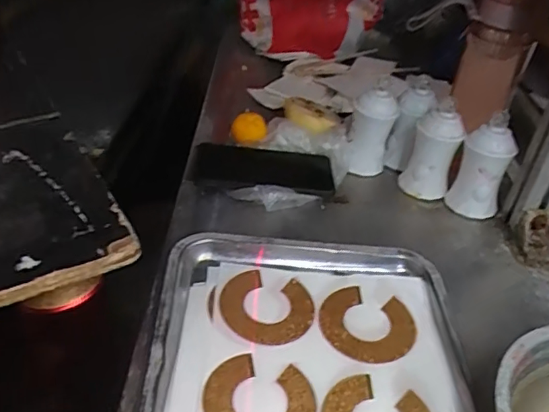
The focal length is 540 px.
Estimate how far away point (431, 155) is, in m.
0.618
